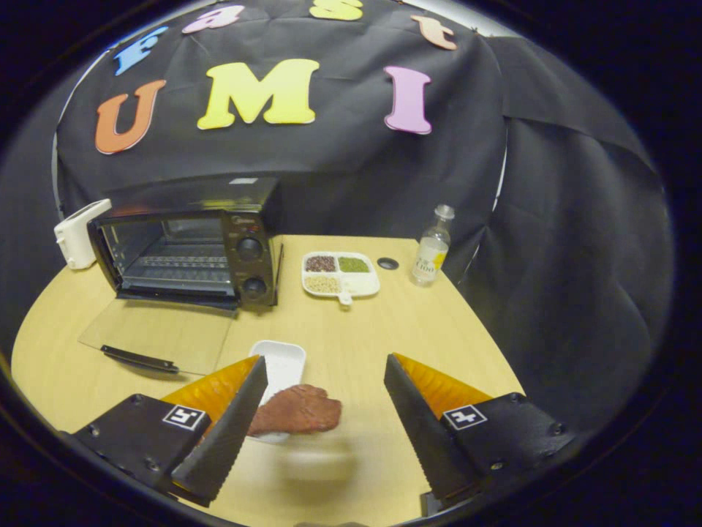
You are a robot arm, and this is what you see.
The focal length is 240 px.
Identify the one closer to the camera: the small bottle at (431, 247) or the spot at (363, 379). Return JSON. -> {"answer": "spot at (363, 379)"}
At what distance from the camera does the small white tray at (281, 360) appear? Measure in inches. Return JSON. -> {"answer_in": 10.9}
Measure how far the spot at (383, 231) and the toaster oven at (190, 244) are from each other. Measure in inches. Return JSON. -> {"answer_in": 23.4}
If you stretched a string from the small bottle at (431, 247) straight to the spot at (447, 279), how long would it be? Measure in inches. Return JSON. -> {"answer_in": 5.6}
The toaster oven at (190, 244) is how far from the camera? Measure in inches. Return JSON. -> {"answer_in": 17.9}
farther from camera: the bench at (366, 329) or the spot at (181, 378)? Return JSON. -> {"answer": "bench at (366, 329)"}
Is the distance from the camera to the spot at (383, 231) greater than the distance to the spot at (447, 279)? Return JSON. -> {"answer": true}
